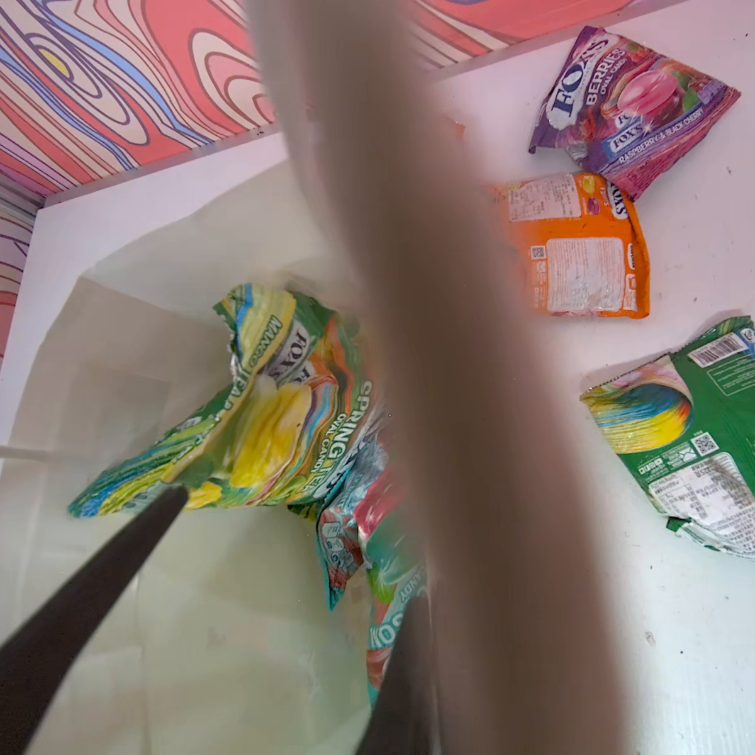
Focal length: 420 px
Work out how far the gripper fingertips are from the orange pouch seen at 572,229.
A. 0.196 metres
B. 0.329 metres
B
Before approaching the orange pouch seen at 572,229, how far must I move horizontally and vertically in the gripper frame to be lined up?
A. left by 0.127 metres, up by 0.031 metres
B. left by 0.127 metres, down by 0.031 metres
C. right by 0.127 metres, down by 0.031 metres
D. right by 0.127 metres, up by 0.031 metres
D
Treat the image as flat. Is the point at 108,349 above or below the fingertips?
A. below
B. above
B
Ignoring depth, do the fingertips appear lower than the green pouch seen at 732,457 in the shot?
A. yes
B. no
A
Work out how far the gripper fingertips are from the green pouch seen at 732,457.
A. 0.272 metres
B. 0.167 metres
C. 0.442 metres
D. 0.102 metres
A
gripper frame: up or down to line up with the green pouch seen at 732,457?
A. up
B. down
B
